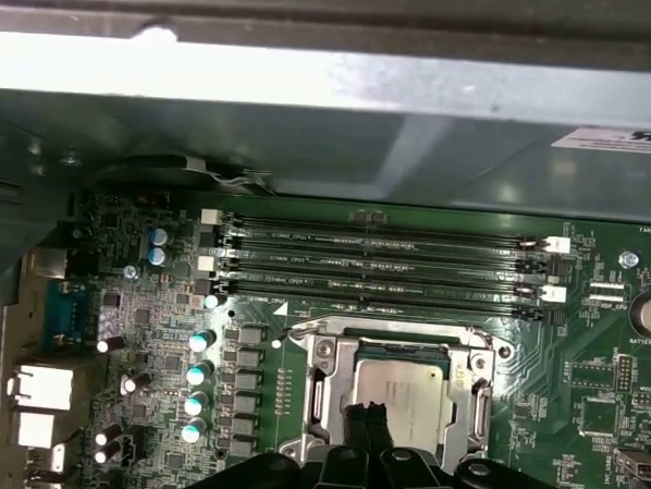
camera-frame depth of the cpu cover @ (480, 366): 0.191m.
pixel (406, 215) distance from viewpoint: 0.198m.
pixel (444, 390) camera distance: 0.189m.
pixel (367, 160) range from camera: 0.143m.
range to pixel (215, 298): 0.191m.
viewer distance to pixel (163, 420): 0.199m.
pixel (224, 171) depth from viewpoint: 0.174m.
